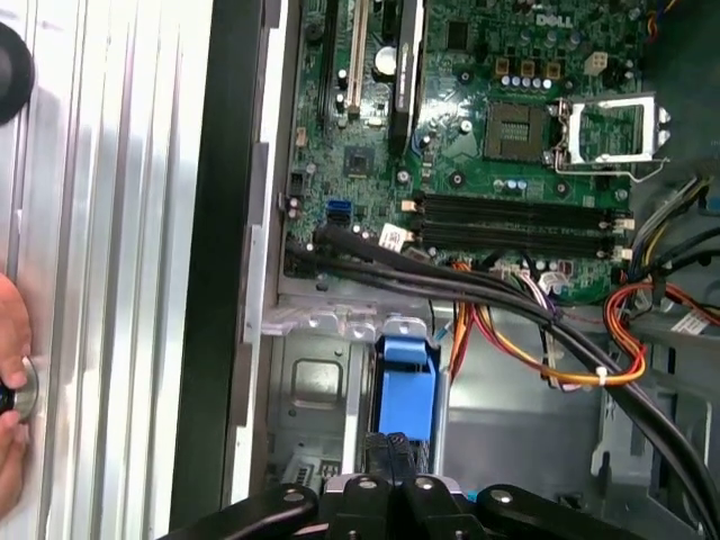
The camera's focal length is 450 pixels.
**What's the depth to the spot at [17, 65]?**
13.3 inches

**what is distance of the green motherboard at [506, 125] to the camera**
12.5 inches

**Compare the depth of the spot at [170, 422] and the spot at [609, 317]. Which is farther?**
the spot at [170, 422]

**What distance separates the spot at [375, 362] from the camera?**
7.2 inches

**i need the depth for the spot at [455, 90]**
12.6 inches

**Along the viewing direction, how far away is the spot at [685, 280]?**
12.9 inches

